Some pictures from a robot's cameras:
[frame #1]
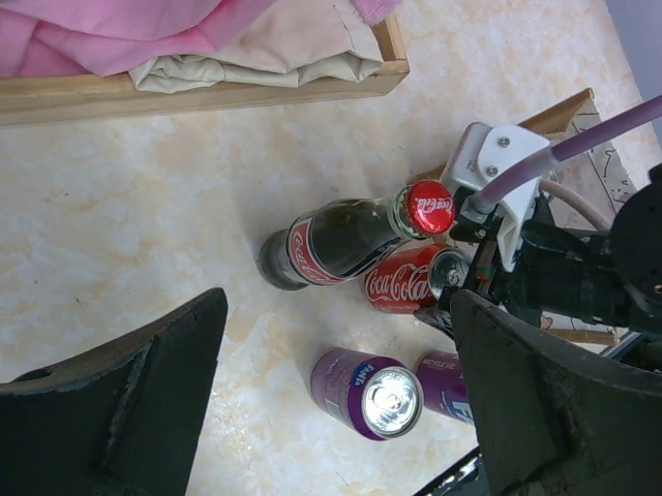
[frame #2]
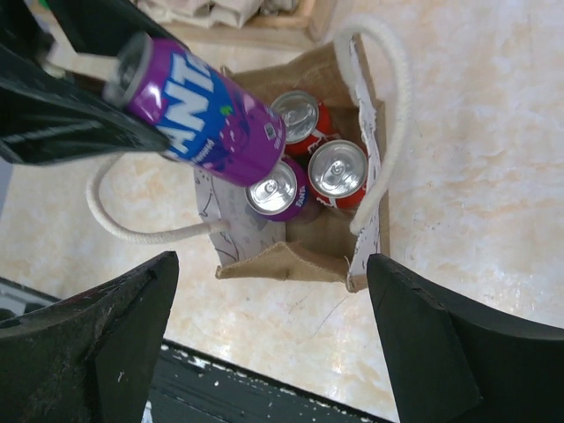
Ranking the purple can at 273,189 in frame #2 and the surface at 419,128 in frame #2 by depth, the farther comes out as the surface at 419,128 in frame #2.
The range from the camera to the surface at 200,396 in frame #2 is 0.458m.
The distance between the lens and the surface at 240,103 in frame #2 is 0.227m.
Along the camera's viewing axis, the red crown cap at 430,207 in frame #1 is 0.188m out.
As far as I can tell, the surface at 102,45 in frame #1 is 0.300m from the camera.
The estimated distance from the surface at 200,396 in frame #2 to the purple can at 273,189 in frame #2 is 0.311m.
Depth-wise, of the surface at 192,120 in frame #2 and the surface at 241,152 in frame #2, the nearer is the surface at 192,120 in frame #2.
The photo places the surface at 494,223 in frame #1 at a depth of 0.218m.
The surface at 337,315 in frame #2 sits 0.411m from the camera.
